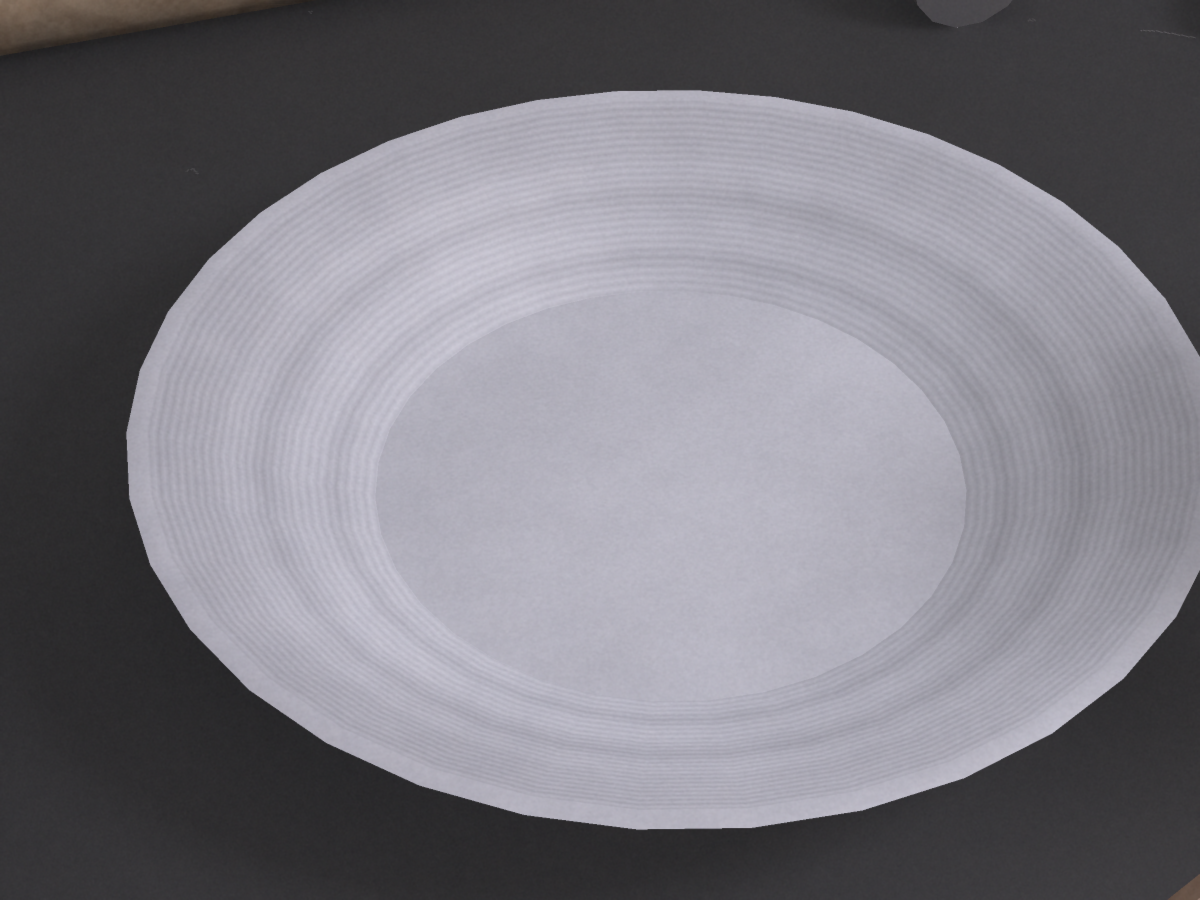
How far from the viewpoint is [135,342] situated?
0.383 m

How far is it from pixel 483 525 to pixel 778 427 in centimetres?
5.2

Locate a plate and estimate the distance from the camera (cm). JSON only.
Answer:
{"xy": [672, 459], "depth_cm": 35.4}

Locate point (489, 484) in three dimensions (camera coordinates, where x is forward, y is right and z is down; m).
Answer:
(0.350, -0.018, 0.005)

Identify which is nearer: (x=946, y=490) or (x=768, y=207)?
(x=946, y=490)

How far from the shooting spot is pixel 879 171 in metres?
0.387

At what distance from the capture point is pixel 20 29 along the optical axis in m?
0.436

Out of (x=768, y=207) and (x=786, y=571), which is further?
(x=768, y=207)

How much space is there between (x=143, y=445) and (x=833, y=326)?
0.120 metres

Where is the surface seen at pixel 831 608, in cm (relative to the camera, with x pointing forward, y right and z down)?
(33.0, 3.5, 2.4)

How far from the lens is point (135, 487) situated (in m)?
0.325

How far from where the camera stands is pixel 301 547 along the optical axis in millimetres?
331

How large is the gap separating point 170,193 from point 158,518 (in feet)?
0.367

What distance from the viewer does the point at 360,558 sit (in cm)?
33.5

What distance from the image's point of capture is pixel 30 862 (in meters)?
0.302

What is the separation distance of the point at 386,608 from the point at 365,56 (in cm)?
16.0

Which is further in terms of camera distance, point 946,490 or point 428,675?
point 946,490

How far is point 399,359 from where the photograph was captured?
36.9 cm
